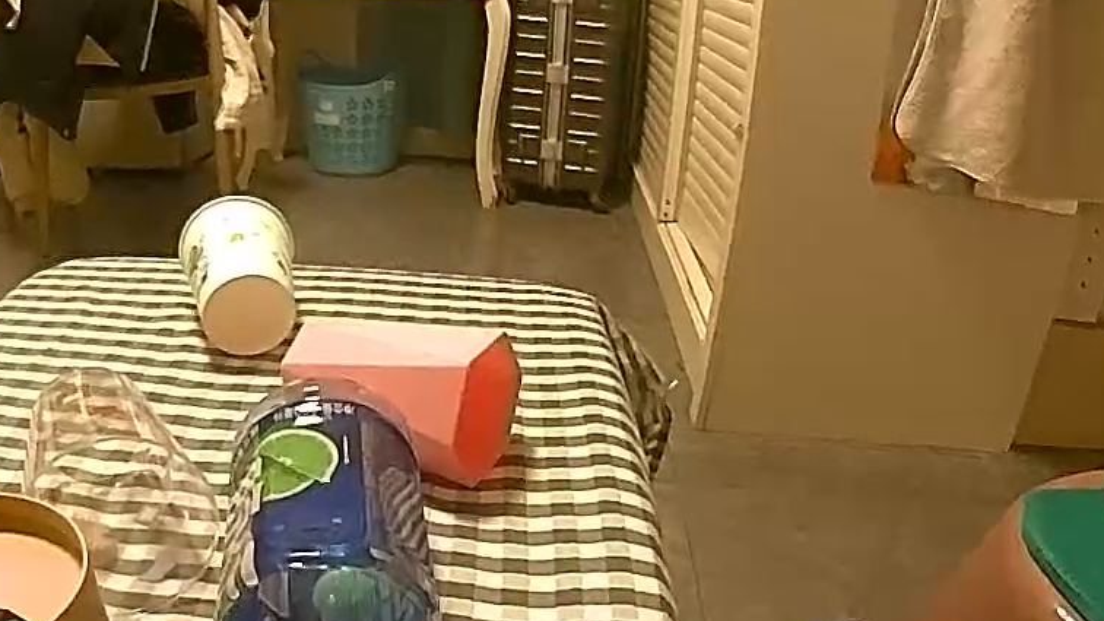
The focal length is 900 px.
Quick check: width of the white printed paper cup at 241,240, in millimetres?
I'd say 58 millimetres.
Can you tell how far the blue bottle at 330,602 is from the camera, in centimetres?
Approximately 24.6 centimetres.
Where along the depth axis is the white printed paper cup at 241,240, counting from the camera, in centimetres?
49.3 centimetres or so.
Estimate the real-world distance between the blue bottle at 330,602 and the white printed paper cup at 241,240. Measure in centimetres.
It's about 29.0 centimetres.
